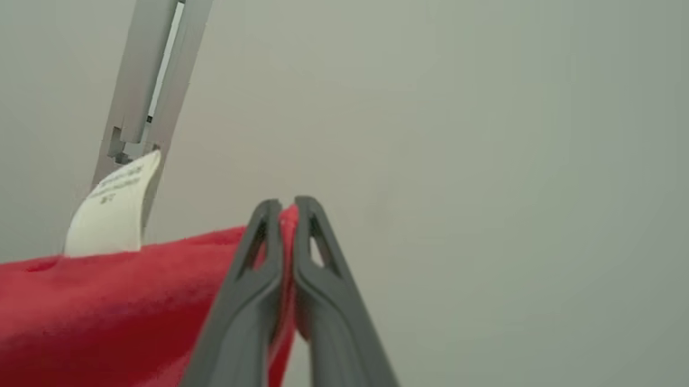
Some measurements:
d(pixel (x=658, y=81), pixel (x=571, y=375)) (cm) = 28.1
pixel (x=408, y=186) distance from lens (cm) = 44.3
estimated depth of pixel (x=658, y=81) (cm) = 41.5
